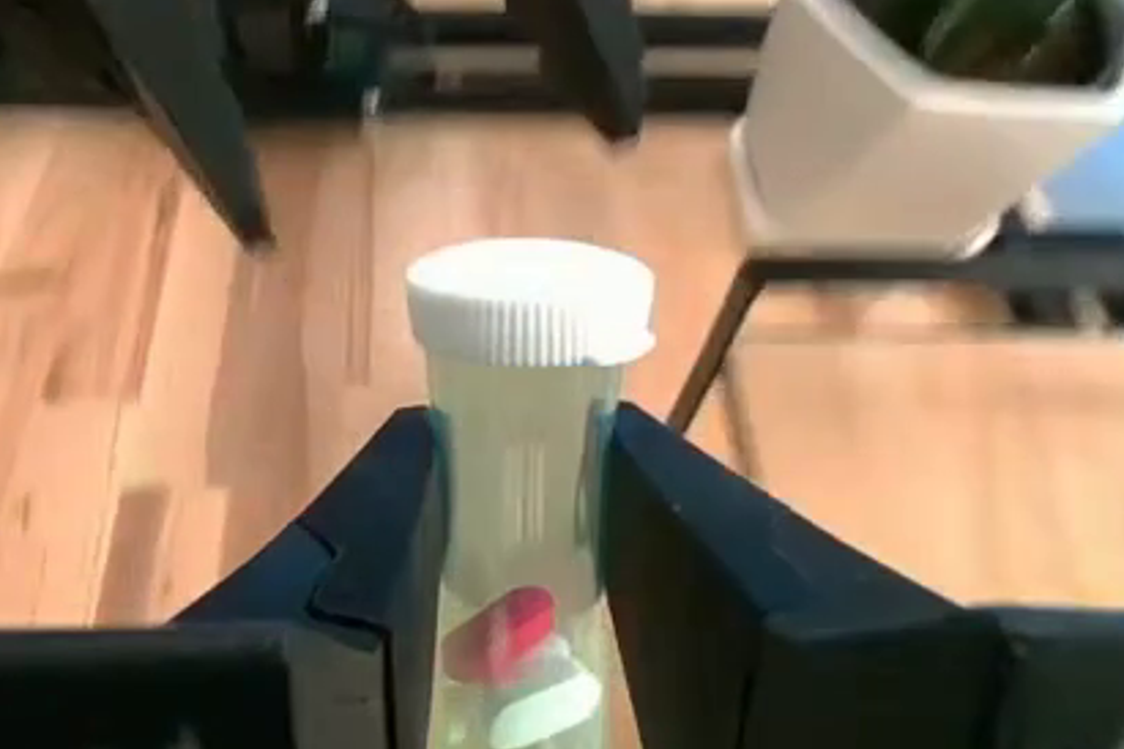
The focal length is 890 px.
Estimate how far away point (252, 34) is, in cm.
45.3
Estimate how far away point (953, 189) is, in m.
0.346
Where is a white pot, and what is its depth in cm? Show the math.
Position in the image: (890, 154)
Endpoints: (762, 54), (1070, 158)
Span in pixels = √((1070 − 762)² + (158 − 54)²) = 325 px
Real span ≈ 12.2 cm
Distance = focal length × real span ÷ span in pixels = 890 × 12.2 ÷ 325 = 33.4 cm
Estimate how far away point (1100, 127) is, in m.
0.311
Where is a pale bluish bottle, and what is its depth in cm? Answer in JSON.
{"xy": [531, 307], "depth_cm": 9.0}
